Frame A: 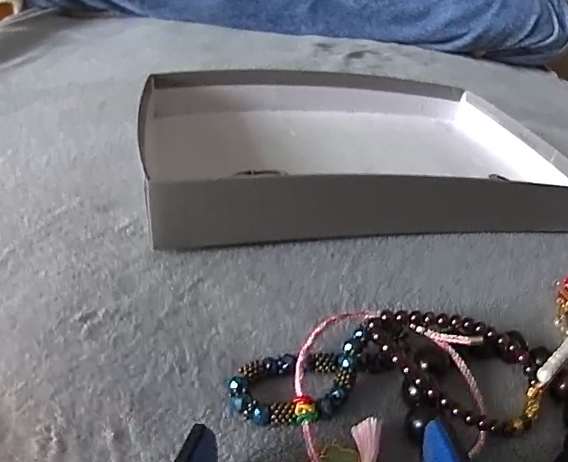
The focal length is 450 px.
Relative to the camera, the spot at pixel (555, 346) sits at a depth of 17.4 centimetres.
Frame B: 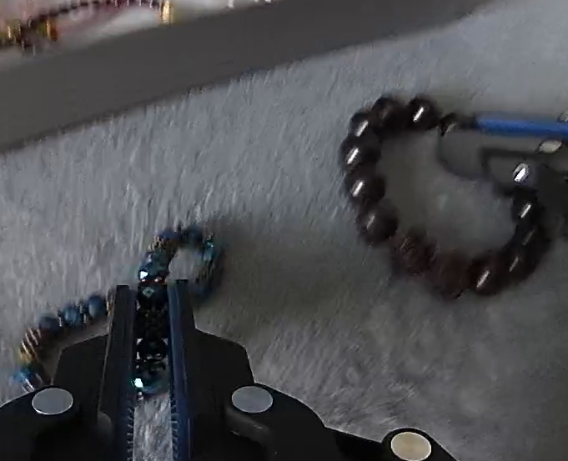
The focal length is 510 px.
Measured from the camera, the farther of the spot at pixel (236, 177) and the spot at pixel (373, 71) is the spot at pixel (373, 71).
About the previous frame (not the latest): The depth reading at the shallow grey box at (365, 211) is 21.3 centimetres.
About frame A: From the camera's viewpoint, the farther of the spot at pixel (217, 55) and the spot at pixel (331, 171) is the spot at pixel (217, 55).
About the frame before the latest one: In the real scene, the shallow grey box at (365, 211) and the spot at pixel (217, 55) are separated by 39.8 centimetres, point to point.
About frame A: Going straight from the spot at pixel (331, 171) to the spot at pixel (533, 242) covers 13.5 centimetres.
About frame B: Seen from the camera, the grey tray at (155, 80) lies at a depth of 17.2 centimetres.
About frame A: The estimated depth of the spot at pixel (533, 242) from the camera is 24.8 centimetres.
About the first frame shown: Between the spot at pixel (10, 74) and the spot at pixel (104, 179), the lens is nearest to the spot at pixel (104, 179).
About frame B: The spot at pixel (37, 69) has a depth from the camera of 13.8 centimetres.
